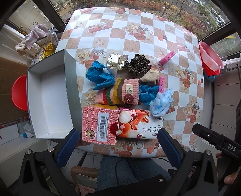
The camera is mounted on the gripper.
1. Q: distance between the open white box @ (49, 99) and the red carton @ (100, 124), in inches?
Close to 11.8 in.
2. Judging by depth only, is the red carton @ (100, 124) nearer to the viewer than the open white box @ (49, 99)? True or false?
True.
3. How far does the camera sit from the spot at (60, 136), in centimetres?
Approximately 25.1 cm.
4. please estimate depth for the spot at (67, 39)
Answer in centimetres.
The spot at (67, 39) sits about 31.5 cm away.
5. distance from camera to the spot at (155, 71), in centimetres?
Around 28.2 cm.
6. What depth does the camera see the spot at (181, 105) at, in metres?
Estimated at 0.340 m.
